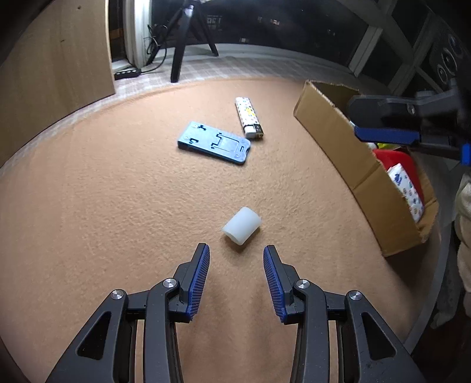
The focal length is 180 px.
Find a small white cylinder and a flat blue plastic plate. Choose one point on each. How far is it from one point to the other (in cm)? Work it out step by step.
Small white cylinder: at (242, 225), depth ~ 14.7 cm
Flat blue plastic plate: at (214, 143), depth ~ 19.2 cm
Gap across the image ~ 8.9 cm
Depth gap = 19.2 - 14.7 = 4.5 cm
Distance = sqrt(gap across the image**2 + depth gap**2) = sqrt(8.9**2 + 4.5**2) = 10.0 cm
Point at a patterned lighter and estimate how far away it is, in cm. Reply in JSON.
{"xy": [249, 117], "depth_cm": 21.9}
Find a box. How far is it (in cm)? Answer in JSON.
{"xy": [332, 138], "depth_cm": 20.1}
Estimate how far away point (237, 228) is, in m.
0.145
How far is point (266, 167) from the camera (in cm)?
19.5
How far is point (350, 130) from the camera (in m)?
0.169
